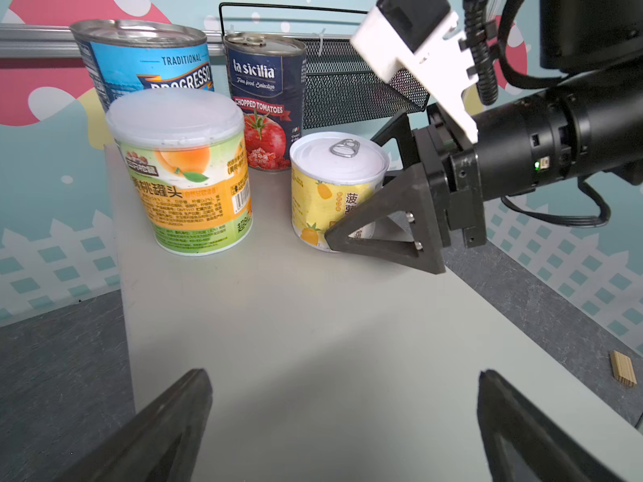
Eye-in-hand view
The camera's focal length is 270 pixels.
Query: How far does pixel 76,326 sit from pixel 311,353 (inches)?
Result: 23.6
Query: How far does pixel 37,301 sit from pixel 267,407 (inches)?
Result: 27.5
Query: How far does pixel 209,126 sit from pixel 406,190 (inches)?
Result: 4.7
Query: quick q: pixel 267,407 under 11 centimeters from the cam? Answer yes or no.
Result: no
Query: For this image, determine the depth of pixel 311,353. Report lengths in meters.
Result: 0.158
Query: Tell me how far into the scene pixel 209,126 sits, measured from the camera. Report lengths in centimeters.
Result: 16.1
